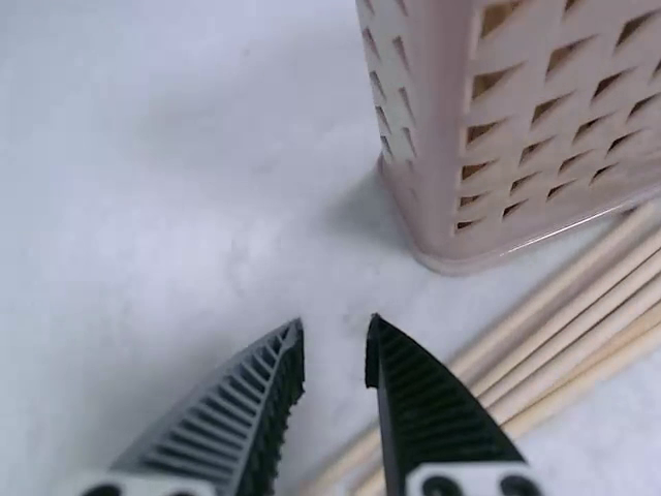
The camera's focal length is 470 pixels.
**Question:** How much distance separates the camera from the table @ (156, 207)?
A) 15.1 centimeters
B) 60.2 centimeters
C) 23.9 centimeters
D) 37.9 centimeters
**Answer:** C

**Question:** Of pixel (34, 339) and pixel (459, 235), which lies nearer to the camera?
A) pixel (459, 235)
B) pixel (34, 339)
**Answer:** A

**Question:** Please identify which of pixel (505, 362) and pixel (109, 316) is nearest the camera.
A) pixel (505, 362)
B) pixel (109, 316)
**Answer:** A

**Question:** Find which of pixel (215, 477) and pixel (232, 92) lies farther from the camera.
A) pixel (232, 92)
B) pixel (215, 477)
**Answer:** A

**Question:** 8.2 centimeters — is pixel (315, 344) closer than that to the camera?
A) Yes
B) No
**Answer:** B

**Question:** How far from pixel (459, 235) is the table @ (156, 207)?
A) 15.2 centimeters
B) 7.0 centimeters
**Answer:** A

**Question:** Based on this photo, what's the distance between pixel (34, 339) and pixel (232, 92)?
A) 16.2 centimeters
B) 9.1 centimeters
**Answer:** A

